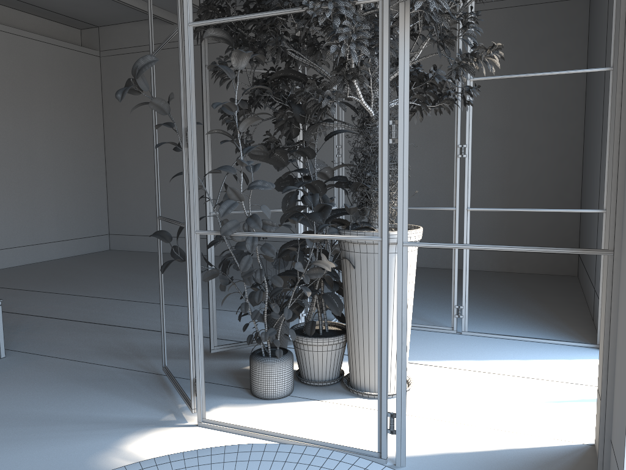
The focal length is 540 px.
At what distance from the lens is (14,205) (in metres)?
8.90

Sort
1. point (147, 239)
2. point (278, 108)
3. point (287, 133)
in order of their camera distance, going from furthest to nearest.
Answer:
point (147, 239) → point (278, 108) → point (287, 133)

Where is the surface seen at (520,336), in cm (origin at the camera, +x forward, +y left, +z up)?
(484, -185, -90)

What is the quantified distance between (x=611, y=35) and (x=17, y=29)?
8642 millimetres

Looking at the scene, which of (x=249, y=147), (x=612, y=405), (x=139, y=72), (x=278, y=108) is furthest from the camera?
(x=278, y=108)

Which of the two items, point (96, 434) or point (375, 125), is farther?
point (375, 125)

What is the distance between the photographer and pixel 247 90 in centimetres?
268

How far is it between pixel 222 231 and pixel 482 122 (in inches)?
238

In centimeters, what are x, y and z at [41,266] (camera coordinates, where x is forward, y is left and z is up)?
(892, 447, -52)

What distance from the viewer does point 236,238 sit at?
306cm

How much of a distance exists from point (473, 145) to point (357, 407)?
559 centimetres

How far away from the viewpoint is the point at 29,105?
358 inches

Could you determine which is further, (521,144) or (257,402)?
(521,144)

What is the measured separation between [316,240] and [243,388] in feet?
4.01

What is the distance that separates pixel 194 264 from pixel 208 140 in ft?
4.54

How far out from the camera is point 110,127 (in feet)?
34.7

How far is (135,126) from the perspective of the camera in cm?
1034

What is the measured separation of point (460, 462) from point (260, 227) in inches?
61.4

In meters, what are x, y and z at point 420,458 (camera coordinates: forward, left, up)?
(2.78, -0.55, -1.14)

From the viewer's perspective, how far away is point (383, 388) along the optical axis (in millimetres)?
2684

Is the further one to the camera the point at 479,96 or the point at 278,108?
the point at 278,108

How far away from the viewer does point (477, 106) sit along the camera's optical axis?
7916 mm

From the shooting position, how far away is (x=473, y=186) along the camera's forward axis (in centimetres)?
805
